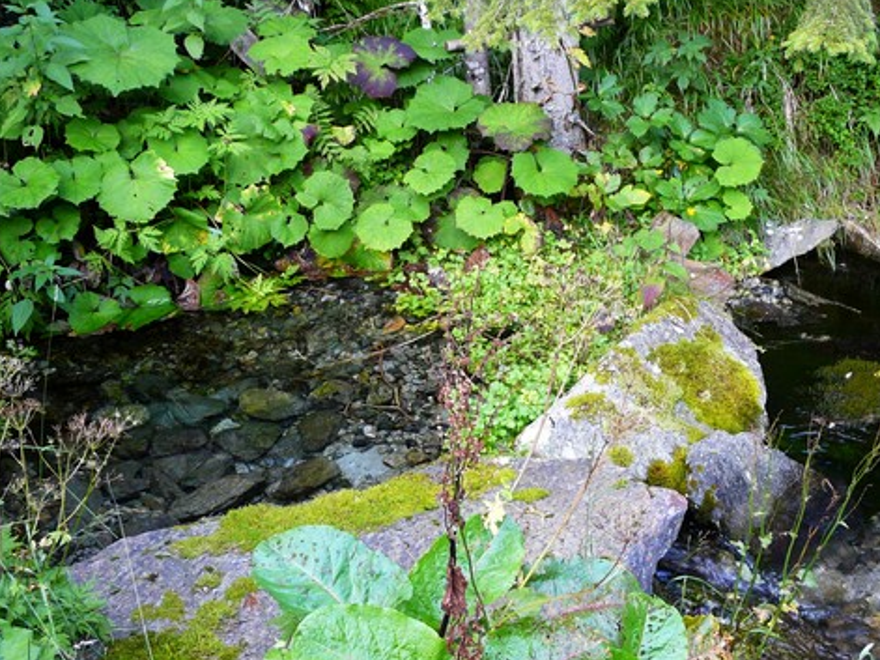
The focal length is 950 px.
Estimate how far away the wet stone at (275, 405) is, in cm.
534.8
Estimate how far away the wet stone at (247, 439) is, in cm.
507.8
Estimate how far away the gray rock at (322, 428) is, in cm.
515.2
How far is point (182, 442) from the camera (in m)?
5.05
